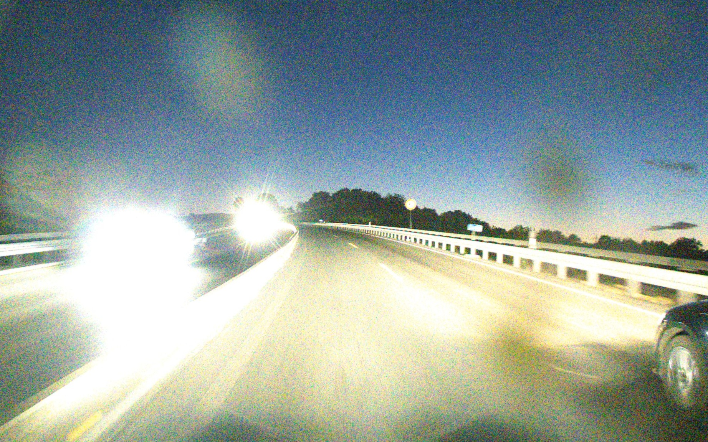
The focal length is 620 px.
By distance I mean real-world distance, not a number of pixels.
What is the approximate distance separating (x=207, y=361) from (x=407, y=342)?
2485 mm

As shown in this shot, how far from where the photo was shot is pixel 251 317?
959 cm

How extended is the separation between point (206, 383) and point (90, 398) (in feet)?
5.85

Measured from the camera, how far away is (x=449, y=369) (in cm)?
639

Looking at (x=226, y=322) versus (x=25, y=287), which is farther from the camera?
(x=25, y=287)

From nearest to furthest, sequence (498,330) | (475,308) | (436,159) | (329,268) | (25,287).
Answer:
1. (498,330)
2. (475,308)
3. (25,287)
4. (329,268)
5. (436,159)

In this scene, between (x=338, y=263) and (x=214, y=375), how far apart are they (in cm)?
1473

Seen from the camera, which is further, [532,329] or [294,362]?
[532,329]

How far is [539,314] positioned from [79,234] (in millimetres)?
17247

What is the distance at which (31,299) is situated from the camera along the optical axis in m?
11.4

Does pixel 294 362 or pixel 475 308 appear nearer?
pixel 294 362

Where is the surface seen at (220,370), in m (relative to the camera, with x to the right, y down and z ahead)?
(-1.34, 1.42, 6.22)

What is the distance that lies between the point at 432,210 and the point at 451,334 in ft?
122

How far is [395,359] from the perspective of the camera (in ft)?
22.1

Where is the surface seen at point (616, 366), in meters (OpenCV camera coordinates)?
(2.80, 1.47, 6.59)

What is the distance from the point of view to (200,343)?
7.09 metres

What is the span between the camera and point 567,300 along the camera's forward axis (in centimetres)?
1185

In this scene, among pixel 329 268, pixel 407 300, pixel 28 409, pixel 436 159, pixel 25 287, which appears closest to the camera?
pixel 28 409

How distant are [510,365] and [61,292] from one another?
30.8ft

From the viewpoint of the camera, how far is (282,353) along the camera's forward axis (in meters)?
7.06

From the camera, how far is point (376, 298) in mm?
11926

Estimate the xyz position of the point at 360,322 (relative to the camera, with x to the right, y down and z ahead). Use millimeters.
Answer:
(93, 1410, 9036)

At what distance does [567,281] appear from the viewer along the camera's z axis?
1583 cm
